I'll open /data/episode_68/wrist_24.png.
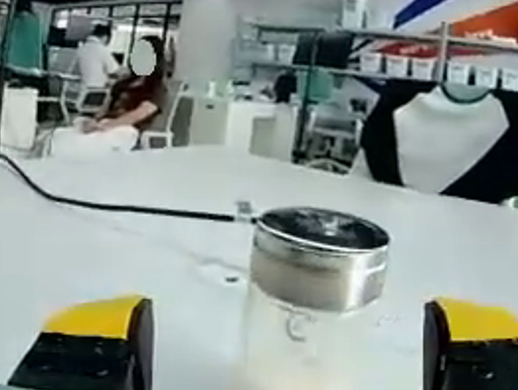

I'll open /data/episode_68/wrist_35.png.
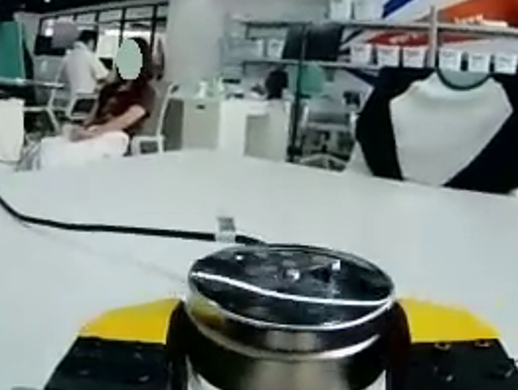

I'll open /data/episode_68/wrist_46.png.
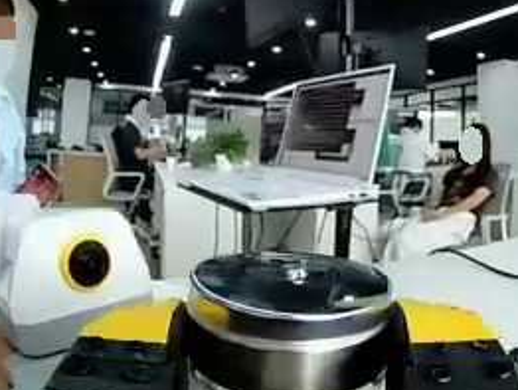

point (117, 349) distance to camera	8.3 cm
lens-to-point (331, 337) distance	8.9 cm
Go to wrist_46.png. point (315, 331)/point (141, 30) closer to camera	point (315, 331)
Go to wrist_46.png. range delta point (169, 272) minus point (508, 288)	161.4 cm
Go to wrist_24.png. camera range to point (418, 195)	80.9 cm
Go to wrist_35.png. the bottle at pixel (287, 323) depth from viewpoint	9.0 cm
